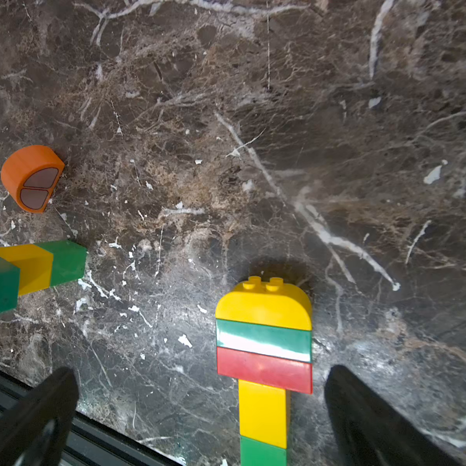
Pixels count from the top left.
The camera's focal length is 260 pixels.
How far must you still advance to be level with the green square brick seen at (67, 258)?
Approximately 15.2 cm.
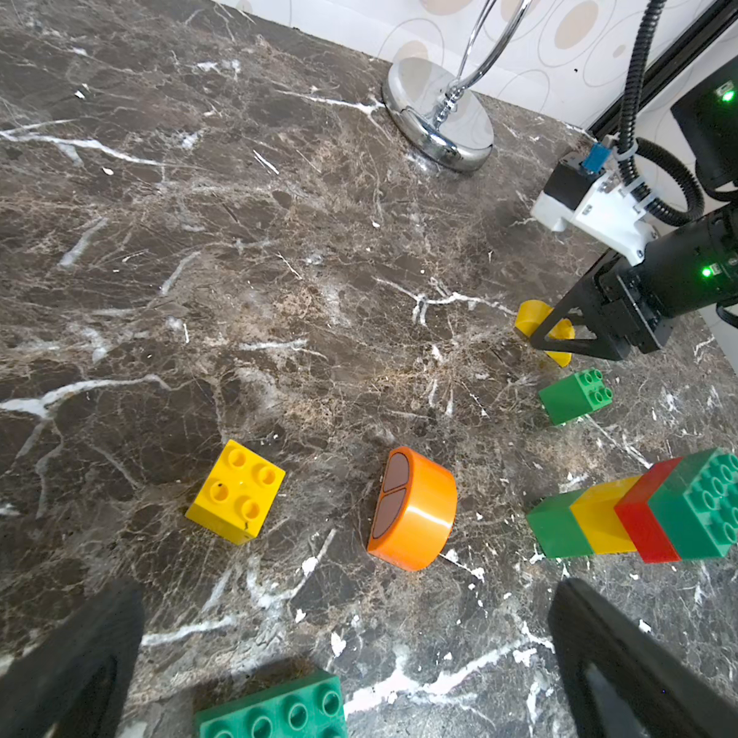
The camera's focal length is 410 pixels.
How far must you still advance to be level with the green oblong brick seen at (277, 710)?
Approximately 3.5 cm.
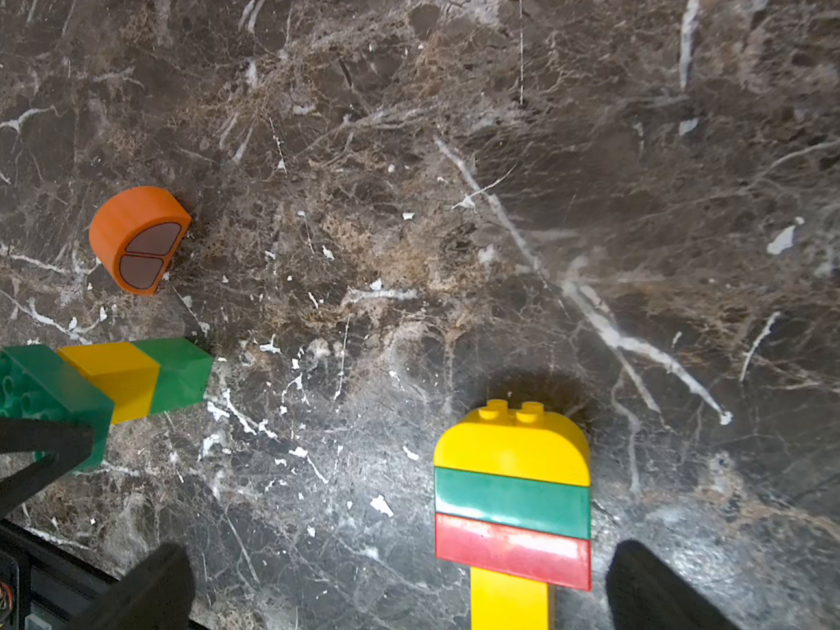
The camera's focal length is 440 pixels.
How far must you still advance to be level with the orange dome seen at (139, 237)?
Approximately 20.2 cm.
